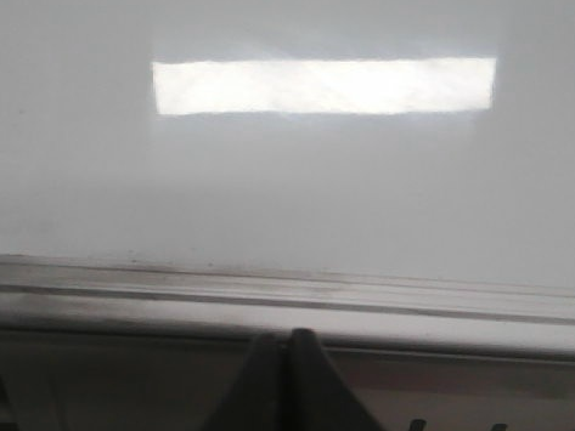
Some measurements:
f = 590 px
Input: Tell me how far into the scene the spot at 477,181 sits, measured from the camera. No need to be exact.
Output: The depth is 0.21m.
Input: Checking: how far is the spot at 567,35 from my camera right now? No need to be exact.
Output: 0.23m from the camera.
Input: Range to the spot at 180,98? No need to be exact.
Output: Roughly 0.21m from the viewpoint.
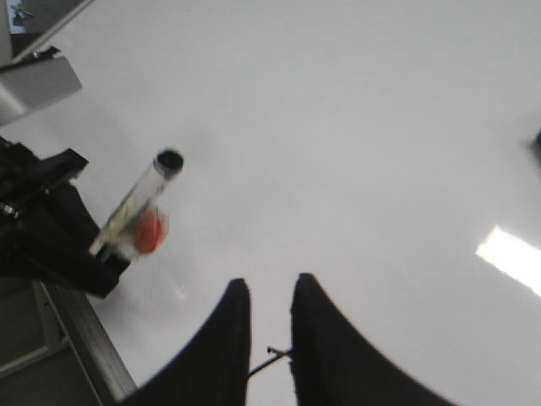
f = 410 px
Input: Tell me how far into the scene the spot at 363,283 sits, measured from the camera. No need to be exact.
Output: The depth is 0.33m.
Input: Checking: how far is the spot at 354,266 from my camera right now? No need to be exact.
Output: 0.33m from the camera.
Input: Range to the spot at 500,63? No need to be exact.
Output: Roughly 0.36m from the viewpoint.
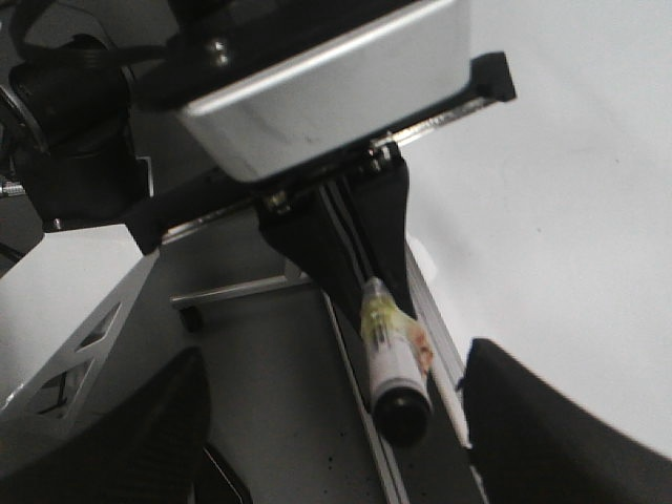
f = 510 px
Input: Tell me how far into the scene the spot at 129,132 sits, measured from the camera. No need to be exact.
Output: The depth is 0.44m.
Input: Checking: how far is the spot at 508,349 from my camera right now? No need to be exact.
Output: 0.30m from the camera.
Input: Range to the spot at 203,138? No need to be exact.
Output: Roughly 0.11m from the viewpoint.
